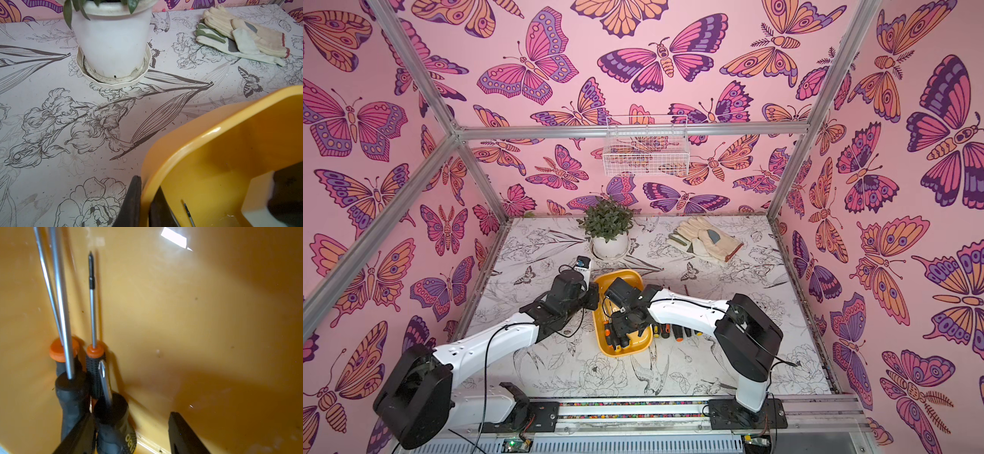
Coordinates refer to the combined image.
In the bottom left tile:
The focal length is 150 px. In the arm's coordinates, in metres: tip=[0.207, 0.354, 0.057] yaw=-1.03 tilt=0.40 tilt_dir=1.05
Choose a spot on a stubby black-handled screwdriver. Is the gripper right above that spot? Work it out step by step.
Stubby black-handled screwdriver: at (115, 427)
Spot straight below the gripper: (136, 407)
Offset right in the image ~ -0.012 m
Offset up in the image ~ -0.006 m
Image right, in the arm's axes = (cos(yaw), sin(yaw)) = (cos(-1.03), sin(-1.03)) = (0.515, -0.857)
Image up, in the arm's axes = (-sin(yaw), cos(yaw)) = (0.857, 0.515)
Move = offset right * image right + offset up * image up = -0.012 * (0.515, -0.857) + (-0.006) * (0.857, 0.515) = (-0.011, 0.007) m
Goal = tip + move = (0.207, 0.354) + (-0.011, 0.007) = (0.196, 0.361) m
Distance to move = sqrt((-0.011)**2 + 0.007**2) = 0.013 m
Lined up (within 0.02 m)? 0.013 < 0.02, so yes
